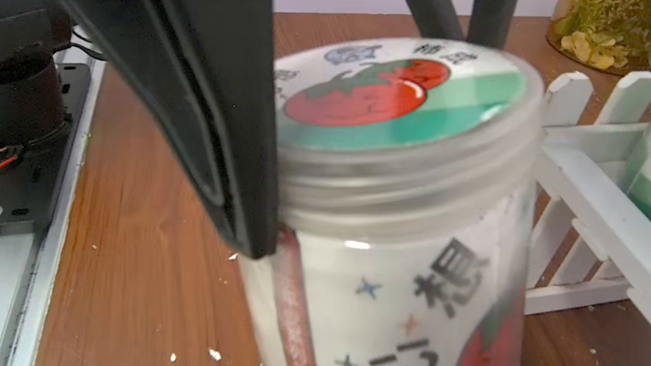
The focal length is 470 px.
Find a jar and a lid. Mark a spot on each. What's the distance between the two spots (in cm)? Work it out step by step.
Jar: pixel (388, 288), depth ≈ 10.0 cm
Lid: pixel (407, 119), depth ≈ 10.0 cm
Difference across the image ≈ 3.4 cm
Depth difference = 10.0 - 10.0 = 0.0 cm
Distance = sqrt(difference across the image^2 + depth difference^2) = sqrt(3.4^2 + 0.0^2) = 3.4 cm
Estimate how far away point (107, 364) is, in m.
0.276
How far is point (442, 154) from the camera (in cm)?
9.1
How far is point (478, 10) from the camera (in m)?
0.140
